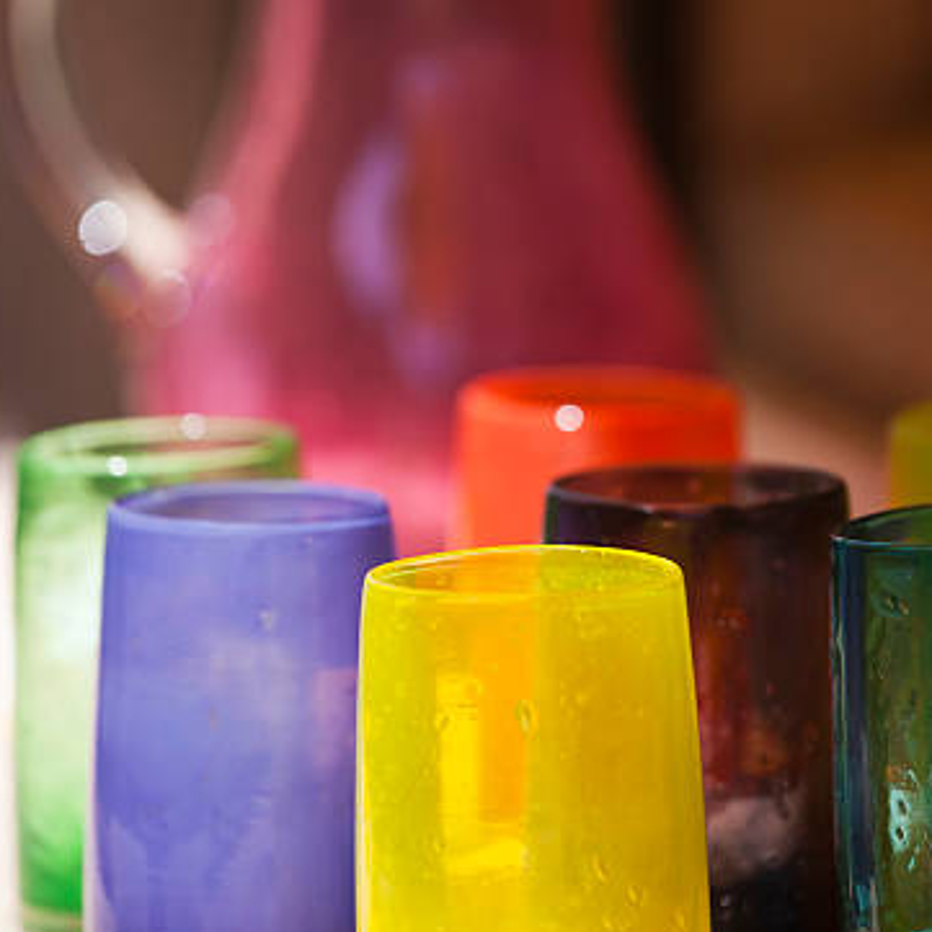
Give an estimate of the distance between the amber glass tumbler at (744,698) and the green glass tumbler at (73,615). Answer in mm. Roughly is fine. 189 mm
what is distance between the pink glass pitcher at (375,91) and the yellow glass tumbler at (540,861)
Answer in mm. Roughly is fine. 488 mm
